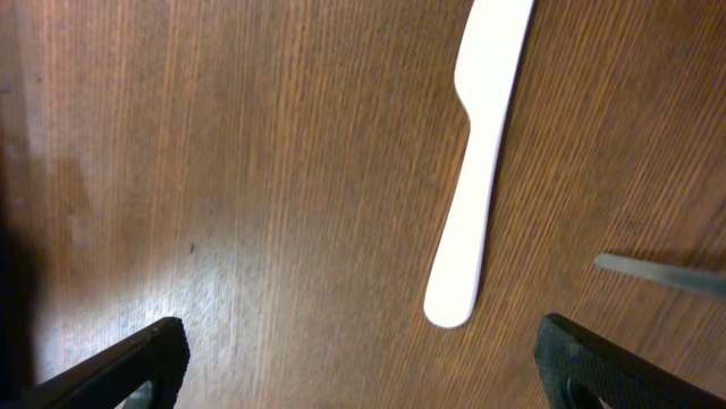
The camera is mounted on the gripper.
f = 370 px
<question>Relative to the camera, is the spot at (656, 339) nearer than the spot at (197, 380)?
A: Yes
B: No</question>
<answer>A: Yes</answer>
<question>Relative to the camera, is the spot at (165, 153) nearer than the spot at (112, 355)?
A: No
B: Yes</question>
<answer>A: No</answer>
<question>Relative to the camera, is the spot at (539, 97) nearer than the spot at (604, 308)?
A: No
B: Yes</question>
<answer>B: Yes</answer>
<question>what depth is the spot at (634, 282) at
A: 419 mm
B: 164 mm
C: 102 mm
D: 262 mm</question>
<answer>B: 164 mm</answer>
